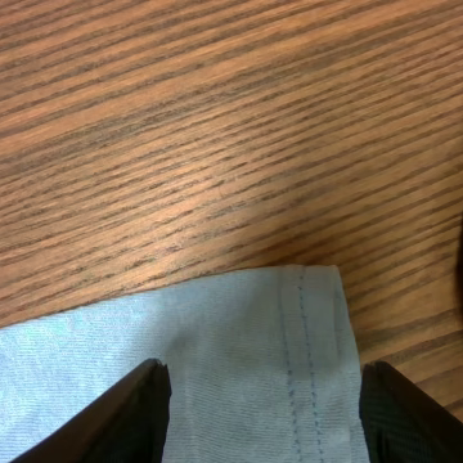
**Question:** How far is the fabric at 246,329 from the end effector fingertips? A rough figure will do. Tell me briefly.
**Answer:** About 28 millimetres.

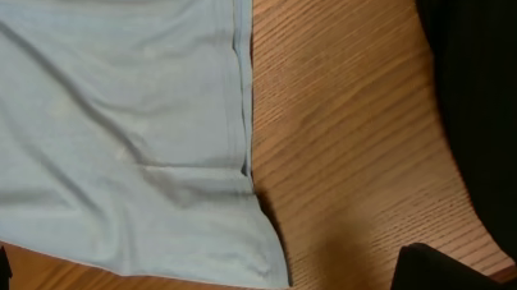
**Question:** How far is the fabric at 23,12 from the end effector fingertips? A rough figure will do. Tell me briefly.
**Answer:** About 377 millimetres.

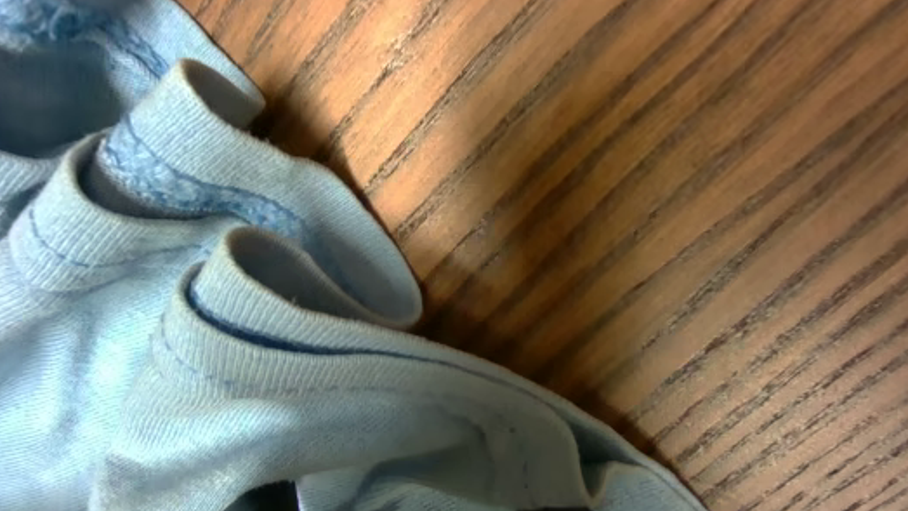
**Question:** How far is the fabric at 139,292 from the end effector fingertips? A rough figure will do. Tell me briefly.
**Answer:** About 56 millimetres.

